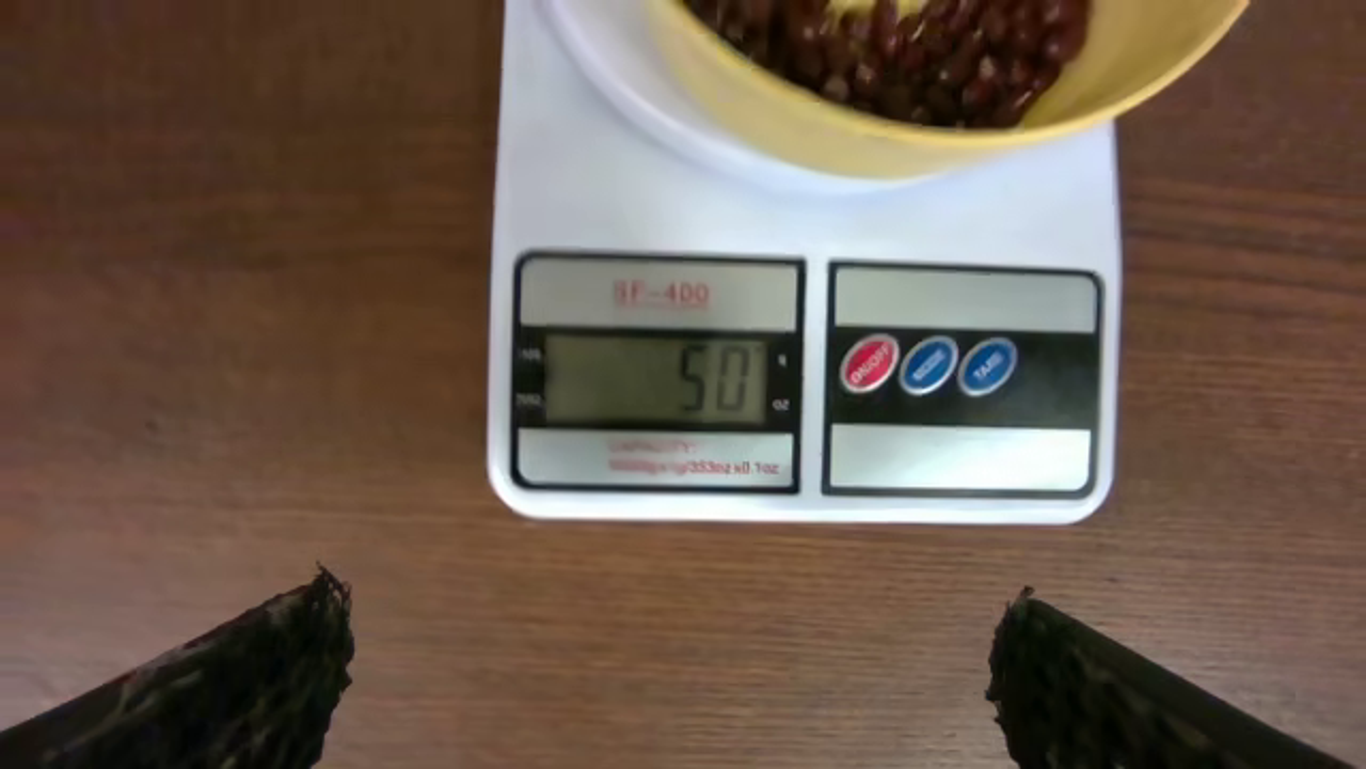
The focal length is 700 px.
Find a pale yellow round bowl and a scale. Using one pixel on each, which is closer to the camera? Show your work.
Pale yellow round bowl: pixel (1155, 35), depth ~ 12.2 cm
Scale: pixel (803, 344), depth ~ 16.5 cm
Compare the depths: 12.2 < 16.5
Closer to the camera: pale yellow round bowl
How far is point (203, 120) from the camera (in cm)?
18.4
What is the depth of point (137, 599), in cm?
17.0
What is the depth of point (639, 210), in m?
0.163
